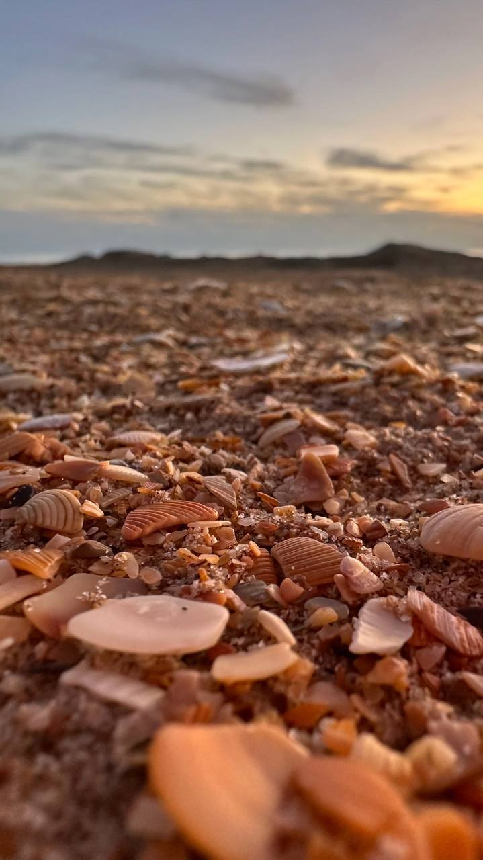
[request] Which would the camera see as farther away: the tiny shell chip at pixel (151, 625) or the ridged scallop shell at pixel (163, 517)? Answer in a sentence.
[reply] In terms of distance to the camera, between the tiny shell chip at pixel (151, 625) and the ridged scallop shell at pixel (163, 517) the larger belongs to the ridged scallop shell.
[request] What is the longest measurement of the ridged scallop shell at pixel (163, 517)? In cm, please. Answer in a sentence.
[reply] At its longest, the ridged scallop shell at pixel (163, 517) measures roughly 1.6 cm.
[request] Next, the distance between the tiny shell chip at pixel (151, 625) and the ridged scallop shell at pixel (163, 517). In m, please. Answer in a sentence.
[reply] The ridged scallop shell at pixel (163, 517) lies at a distance from the tiny shell chip at pixel (151, 625) of about 0.034 m.
